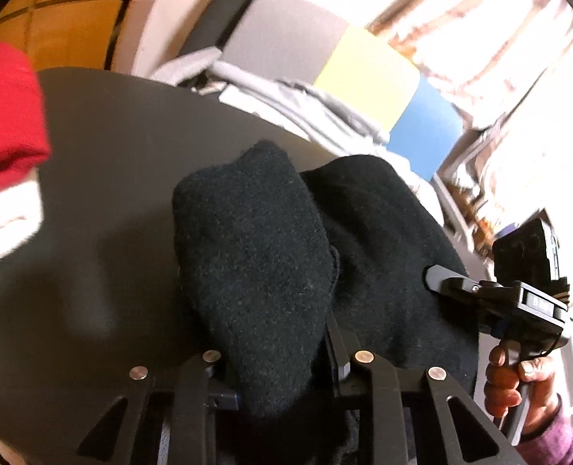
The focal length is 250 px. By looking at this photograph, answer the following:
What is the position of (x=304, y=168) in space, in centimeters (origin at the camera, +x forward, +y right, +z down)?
(39.5, 3.0, -10.6)

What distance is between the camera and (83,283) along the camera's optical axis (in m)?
0.14

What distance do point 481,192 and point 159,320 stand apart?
1.79 metres

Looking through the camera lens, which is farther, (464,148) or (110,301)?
(464,148)

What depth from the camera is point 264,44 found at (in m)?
0.72

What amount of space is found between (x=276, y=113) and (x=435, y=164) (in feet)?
2.84

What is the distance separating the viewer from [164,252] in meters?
0.19

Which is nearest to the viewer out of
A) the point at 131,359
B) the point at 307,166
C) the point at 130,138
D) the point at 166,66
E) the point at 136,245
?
the point at 131,359

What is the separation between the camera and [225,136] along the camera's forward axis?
0.34 metres

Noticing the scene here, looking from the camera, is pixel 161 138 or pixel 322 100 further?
pixel 322 100

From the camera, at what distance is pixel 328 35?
70.3cm

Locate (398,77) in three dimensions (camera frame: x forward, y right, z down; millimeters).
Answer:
(800, 465, -656)

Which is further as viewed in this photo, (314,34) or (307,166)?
(314,34)

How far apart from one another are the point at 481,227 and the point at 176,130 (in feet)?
5.20

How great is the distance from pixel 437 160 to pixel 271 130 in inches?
39.76

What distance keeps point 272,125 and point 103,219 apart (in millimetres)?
356

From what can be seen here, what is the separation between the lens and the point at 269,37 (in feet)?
2.30

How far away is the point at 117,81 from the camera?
0.32 metres

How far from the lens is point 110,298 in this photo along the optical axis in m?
0.15

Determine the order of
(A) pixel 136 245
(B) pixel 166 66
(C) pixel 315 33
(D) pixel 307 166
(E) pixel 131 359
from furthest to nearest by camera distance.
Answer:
(C) pixel 315 33
(B) pixel 166 66
(D) pixel 307 166
(A) pixel 136 245
(E) pixel 131 359

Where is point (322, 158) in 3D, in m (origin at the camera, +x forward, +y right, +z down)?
(0.454, 0.070, -0.143)

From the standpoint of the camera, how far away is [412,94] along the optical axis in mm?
840

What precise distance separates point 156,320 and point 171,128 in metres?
0.27
